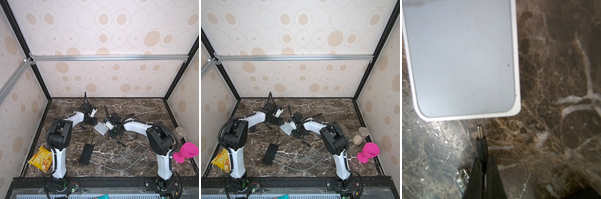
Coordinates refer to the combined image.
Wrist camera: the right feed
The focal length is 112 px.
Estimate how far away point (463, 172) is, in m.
0.101
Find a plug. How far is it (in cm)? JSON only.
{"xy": [481, 143], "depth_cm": 9.1}
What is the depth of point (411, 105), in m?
0.098
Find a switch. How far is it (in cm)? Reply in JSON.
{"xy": [460, 60], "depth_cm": 7.0}
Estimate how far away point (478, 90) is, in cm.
7.1
